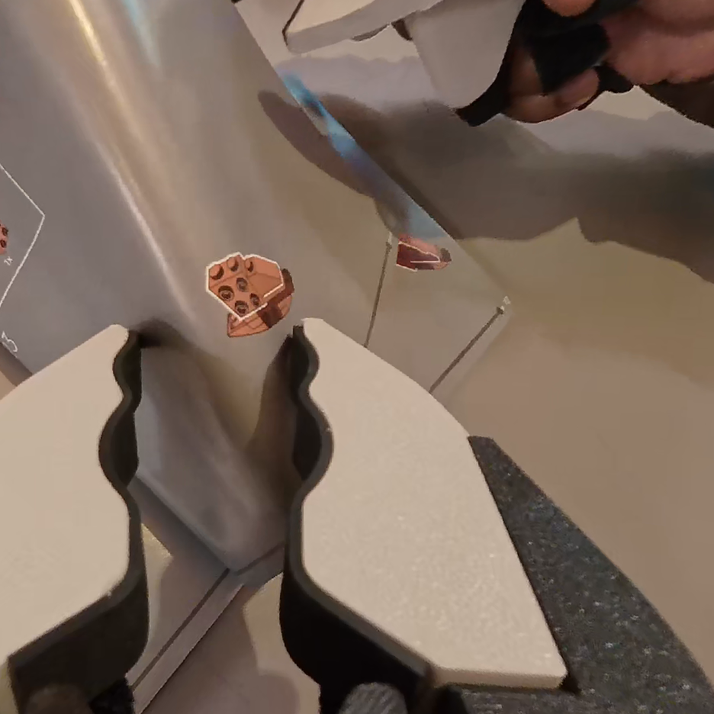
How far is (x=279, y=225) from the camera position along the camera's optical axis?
14.9cm

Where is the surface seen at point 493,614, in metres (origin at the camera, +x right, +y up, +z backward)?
(0.014, -0.029, -0.072)

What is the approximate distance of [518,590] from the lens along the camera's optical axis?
0.076 metres

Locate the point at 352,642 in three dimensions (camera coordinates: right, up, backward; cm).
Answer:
(-0.2, -3.2, -6.8)

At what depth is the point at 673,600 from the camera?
0.241m

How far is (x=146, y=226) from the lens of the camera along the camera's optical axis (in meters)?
0.120

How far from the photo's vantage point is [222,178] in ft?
0.438

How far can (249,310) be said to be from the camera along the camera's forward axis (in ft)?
0.430

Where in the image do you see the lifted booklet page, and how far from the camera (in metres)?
(121,118), 0.117 metres

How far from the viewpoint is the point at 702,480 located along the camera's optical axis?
268mm

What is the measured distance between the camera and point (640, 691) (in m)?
0.068
